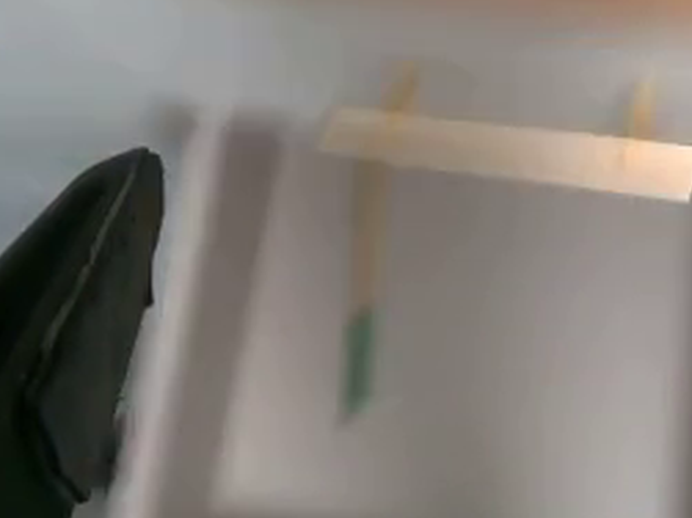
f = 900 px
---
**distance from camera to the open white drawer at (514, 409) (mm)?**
~597 millimeters.

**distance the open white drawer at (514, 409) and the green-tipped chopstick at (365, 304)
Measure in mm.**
~121 millimeters.

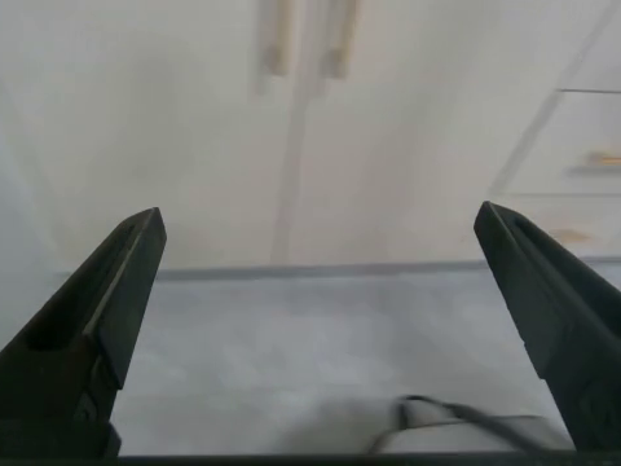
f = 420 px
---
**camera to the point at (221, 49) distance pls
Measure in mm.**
~502 millimeters.

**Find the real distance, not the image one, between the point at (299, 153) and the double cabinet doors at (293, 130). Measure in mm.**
~45 millimeters.

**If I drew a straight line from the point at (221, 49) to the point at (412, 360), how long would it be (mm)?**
~691 millimeters.

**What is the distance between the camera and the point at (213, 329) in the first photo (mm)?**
~578 millimeters.

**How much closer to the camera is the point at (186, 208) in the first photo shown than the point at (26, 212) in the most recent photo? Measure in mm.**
112 millimeters.

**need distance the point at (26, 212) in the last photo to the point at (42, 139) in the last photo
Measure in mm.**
~141 millimeters.

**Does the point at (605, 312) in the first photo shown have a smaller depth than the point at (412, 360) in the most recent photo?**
Yes.

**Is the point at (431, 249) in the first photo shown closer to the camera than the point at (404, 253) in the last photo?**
Yes.

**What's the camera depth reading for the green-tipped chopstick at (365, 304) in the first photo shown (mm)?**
~614 millimeters.

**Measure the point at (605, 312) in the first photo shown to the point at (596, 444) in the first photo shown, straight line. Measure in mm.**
~87 millimeters.

